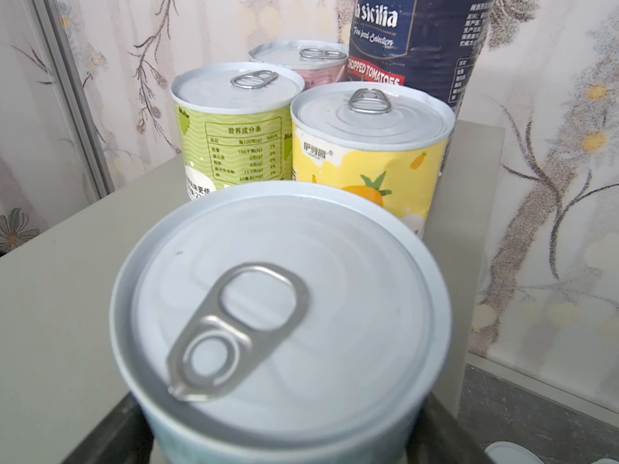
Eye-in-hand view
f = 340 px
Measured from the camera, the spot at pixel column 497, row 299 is 52.8 cm away.
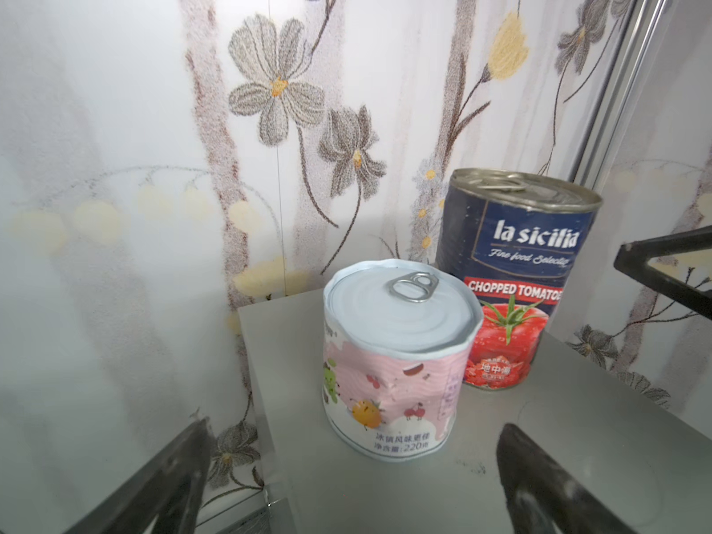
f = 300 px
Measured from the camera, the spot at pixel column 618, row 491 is 13.6 cm away.
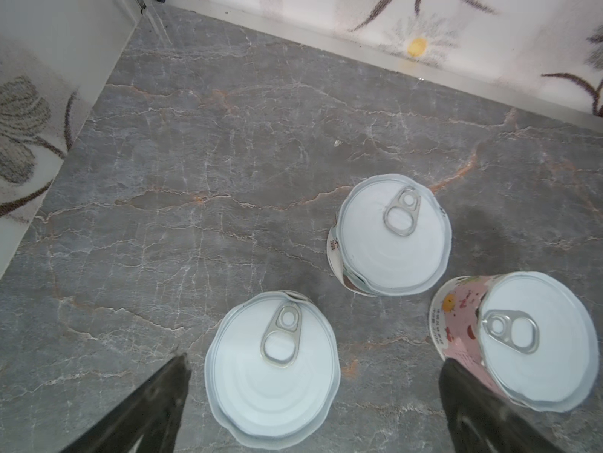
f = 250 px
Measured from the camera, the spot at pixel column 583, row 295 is 21.3 cm away.
